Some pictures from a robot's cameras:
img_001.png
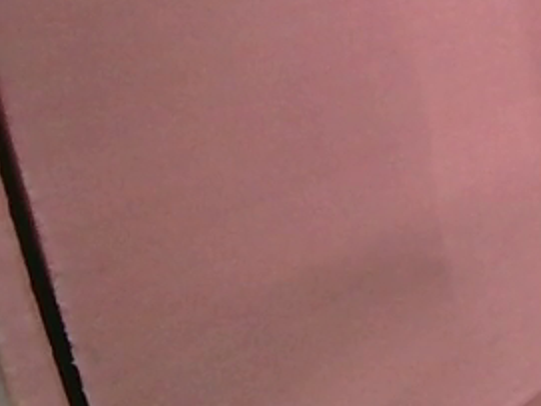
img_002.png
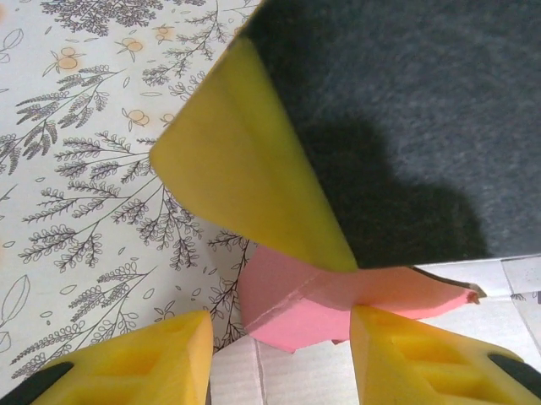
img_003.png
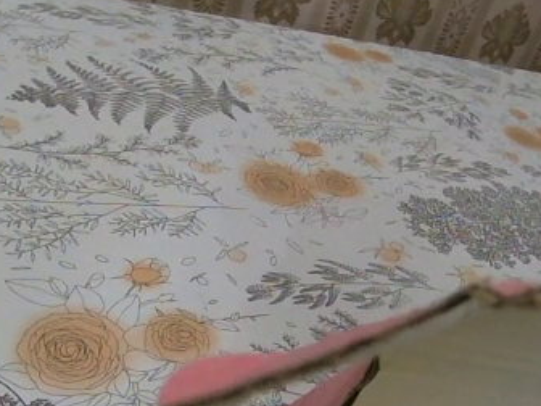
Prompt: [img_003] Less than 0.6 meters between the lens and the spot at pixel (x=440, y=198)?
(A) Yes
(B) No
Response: (A)

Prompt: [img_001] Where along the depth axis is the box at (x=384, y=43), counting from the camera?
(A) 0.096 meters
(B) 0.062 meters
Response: (A)

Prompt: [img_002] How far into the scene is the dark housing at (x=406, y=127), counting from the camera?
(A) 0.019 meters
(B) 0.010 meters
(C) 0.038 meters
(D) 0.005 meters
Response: (C)

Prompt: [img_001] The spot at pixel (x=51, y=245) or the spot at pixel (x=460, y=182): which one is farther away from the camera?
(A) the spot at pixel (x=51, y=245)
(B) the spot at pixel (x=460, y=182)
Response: (B)

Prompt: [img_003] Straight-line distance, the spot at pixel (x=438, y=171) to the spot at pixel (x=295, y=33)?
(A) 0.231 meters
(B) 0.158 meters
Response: (A)

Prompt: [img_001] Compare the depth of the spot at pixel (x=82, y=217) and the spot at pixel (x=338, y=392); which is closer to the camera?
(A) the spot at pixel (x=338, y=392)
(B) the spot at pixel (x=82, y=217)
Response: (B)

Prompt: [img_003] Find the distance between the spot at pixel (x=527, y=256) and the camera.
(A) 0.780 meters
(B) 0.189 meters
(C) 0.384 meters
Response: (C)

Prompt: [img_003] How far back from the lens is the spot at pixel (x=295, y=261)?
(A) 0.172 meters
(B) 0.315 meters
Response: (B)

